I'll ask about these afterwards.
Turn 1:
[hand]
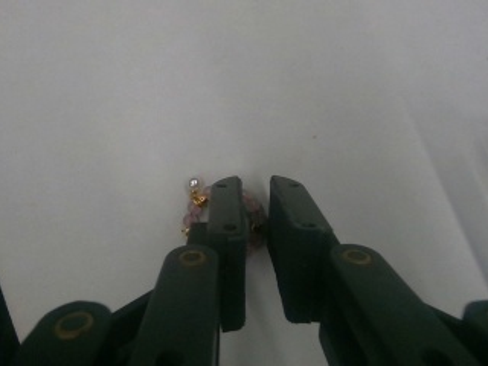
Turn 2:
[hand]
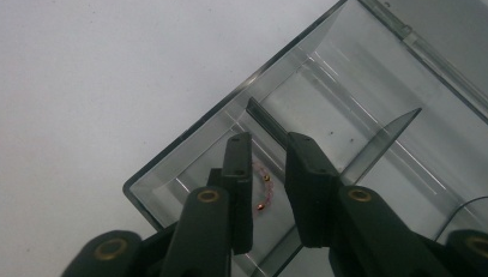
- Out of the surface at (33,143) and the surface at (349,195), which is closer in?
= surface at (349,195)
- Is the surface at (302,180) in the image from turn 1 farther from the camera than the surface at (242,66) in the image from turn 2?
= no
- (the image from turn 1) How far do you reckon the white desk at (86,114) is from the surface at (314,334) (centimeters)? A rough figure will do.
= 11
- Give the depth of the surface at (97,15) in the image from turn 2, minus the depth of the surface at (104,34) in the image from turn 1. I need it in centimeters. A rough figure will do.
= 3
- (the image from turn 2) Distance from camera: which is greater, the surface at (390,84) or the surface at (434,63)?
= surface at (390,84)
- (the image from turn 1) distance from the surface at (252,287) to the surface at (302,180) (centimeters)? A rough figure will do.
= 4
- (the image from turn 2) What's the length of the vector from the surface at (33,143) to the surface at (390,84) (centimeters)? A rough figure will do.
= 20
